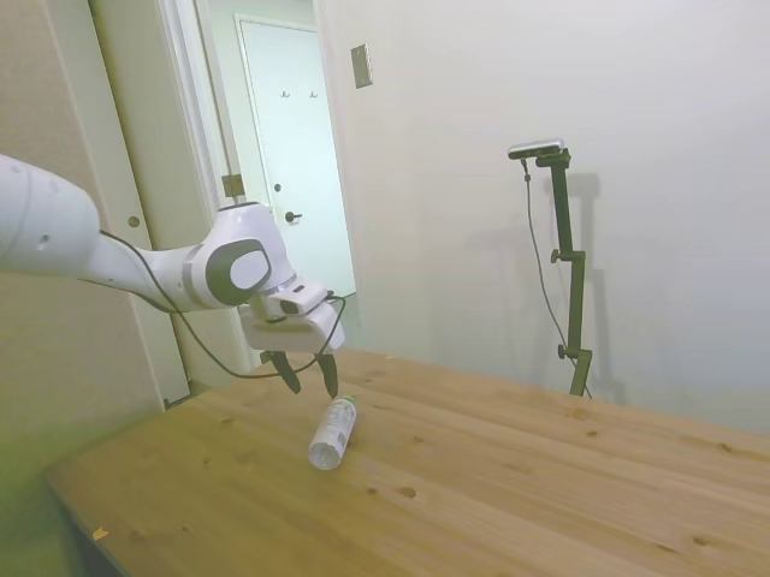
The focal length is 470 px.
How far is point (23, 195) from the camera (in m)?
0.430
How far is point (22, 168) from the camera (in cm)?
44.1
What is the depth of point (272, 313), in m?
0.738
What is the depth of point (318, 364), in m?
0.788
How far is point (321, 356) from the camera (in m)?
0.773
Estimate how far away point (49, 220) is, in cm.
44.8
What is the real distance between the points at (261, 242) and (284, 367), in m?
0.250
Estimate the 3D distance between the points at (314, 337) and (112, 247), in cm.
30.6
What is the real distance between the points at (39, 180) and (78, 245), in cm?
6.8
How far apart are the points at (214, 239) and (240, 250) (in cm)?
4.2
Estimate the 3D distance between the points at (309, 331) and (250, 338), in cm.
15.0
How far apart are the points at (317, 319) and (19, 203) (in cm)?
39.1
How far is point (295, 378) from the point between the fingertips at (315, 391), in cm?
4.7
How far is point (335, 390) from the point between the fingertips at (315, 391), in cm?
4.9
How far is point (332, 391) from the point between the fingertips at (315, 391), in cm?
5.0
